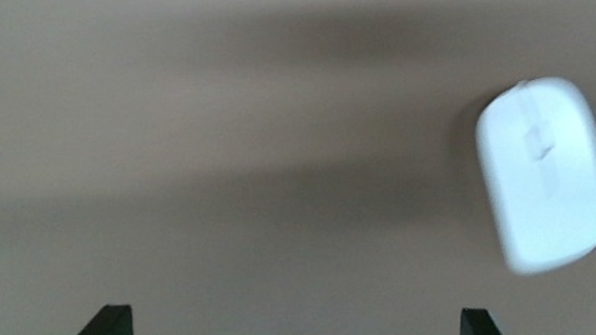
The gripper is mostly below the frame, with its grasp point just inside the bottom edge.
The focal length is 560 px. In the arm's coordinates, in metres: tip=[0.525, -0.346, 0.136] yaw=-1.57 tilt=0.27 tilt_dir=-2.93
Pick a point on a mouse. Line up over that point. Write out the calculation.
Mouse: pixel (539, 143)
Spot straight below the gripper: (297, 136)
Offset right in the picture: about 0.131 m
Offset up in the picture: about -0.008 m
Picture right, in the arm's axes = (cos(yaw), sin(yaw)) = (cos(-1.57), sin(-1.57)) = (0.001, -1.000)
Picture up, in the arm's axes = (-sin(yaw), cos(yaw)) = (1.000, 0.001)
Move = offset right * picture right + offset up * picture up = 0.131 * (0.001, -1.000) + (-0.008) * (1.000, 0.001) = (-0.008, -0.131) m
Target = tip + move = (0.525, -0.346) + (-0.008, -0.131) = (0.517, -0.477) m
Length of the move = sqrt((-0.008)^2 + (-0.131)^2) = 0.131 m
Lined up already (within 0.02 m)? 0.131 >= 0.02, so no
